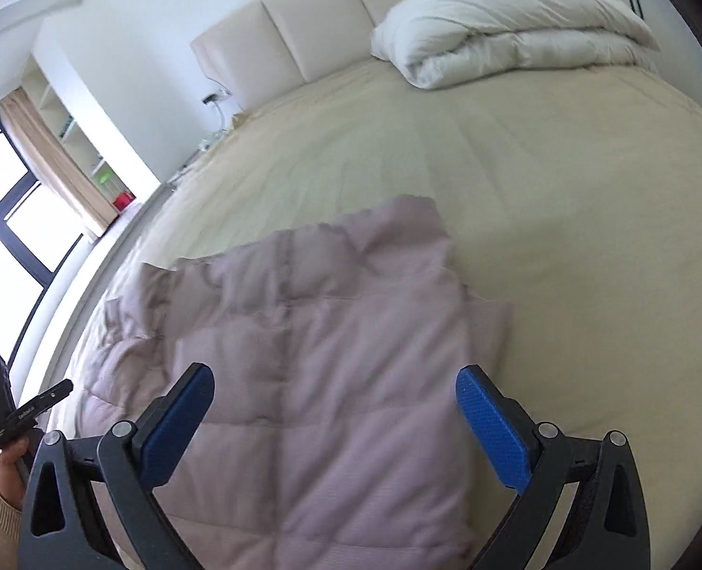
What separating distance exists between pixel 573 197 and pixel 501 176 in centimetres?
10.0

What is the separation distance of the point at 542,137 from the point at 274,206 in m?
0.469

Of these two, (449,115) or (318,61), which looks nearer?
(449,115)

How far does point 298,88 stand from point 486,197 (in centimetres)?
137.8

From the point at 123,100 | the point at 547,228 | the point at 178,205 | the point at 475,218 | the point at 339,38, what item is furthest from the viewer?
the point at 123,100

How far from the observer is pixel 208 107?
1495mm

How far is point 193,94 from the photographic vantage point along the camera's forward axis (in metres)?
1.412

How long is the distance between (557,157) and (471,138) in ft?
0.487

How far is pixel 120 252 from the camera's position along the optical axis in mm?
1291

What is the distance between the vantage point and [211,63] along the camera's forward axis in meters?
1.171

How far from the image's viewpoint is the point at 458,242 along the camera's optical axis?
29.2cm

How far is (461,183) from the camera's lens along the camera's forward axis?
1.136ft

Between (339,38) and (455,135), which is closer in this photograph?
(455,135)

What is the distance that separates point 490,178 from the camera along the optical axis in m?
0.331

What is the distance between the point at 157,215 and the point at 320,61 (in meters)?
1.025

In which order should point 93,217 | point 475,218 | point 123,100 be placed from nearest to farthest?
1. point 475,218
2. point 123,100
3. point 93,217

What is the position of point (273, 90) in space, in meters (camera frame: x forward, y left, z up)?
(1.274, 0.392, 1.026)

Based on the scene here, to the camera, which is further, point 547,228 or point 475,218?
point 475,218

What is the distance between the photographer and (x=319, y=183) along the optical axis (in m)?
0.493

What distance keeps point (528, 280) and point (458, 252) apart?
79 mm

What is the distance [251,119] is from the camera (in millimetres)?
1253

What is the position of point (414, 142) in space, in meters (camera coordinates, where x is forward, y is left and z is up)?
(0.461, -0.111, 0.244)

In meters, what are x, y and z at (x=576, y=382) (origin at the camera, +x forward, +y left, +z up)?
(0.161, -0.167, -0.070)
